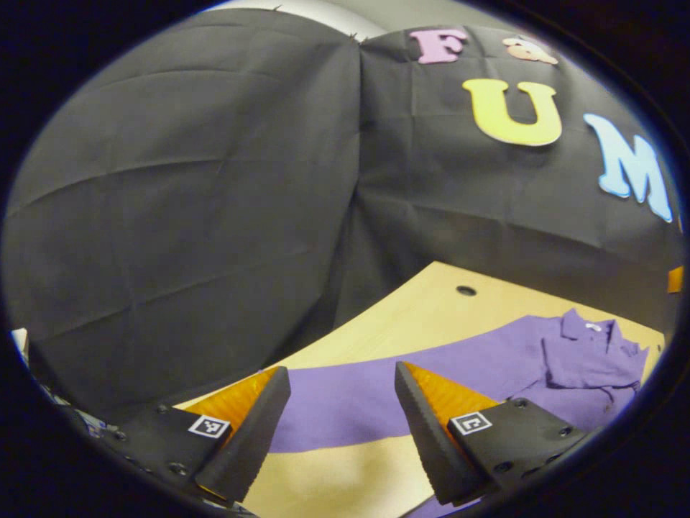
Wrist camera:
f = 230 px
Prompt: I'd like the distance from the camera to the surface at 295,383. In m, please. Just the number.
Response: 0.258

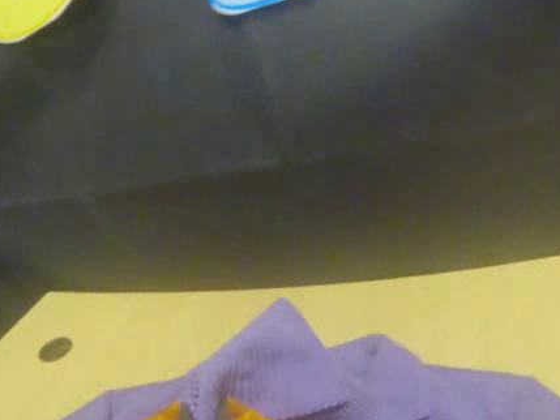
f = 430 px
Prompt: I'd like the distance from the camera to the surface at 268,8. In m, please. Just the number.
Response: 0.355

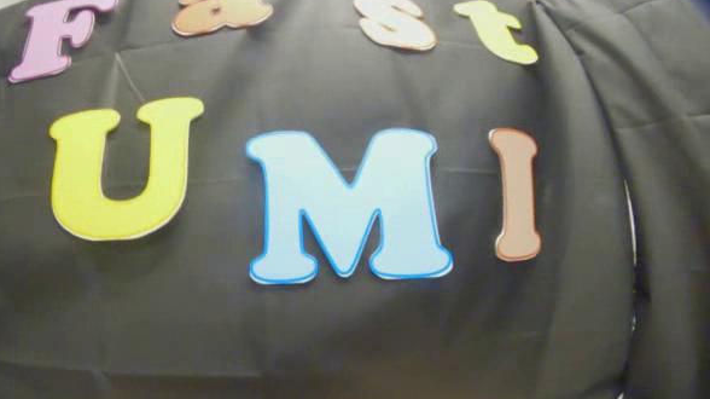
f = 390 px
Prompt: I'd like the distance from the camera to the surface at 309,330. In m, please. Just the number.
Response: 0.657

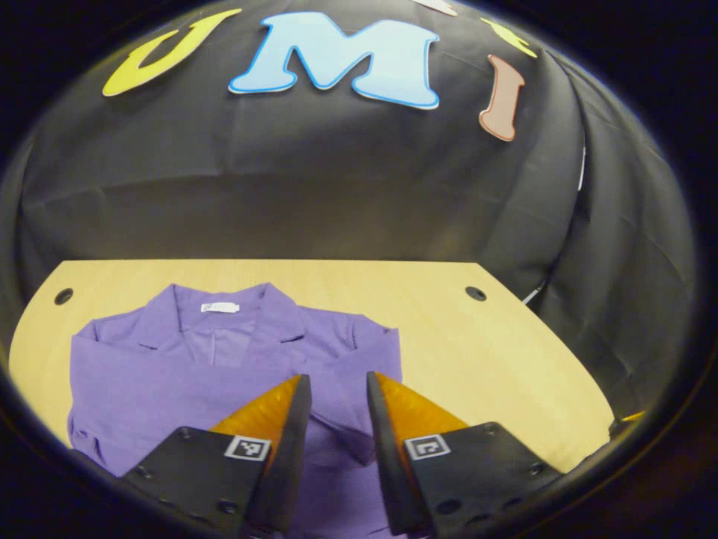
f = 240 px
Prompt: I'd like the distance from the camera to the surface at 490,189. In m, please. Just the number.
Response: 0.481

